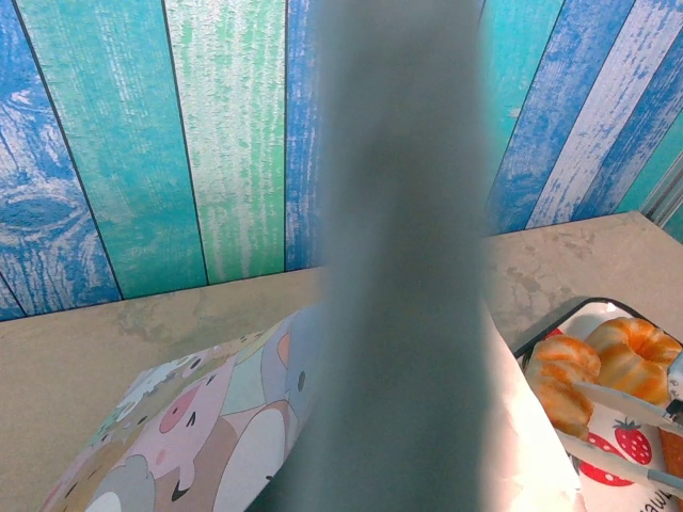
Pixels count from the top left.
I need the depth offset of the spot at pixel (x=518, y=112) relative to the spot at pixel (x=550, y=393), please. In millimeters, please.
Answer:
About 120mm.
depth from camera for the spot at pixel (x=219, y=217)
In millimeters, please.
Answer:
About 449mm.
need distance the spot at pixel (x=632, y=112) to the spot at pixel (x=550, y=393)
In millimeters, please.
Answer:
About 420mm.
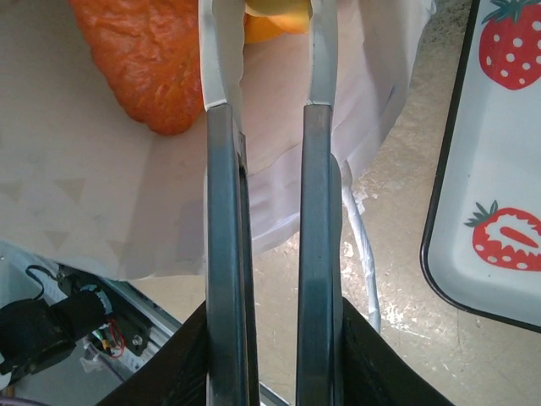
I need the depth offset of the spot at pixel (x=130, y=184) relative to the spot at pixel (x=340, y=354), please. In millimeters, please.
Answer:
About 124mm.
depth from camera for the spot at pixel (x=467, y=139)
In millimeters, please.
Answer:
About 240mm.
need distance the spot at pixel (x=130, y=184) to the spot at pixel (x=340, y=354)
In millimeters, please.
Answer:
About 166mm.
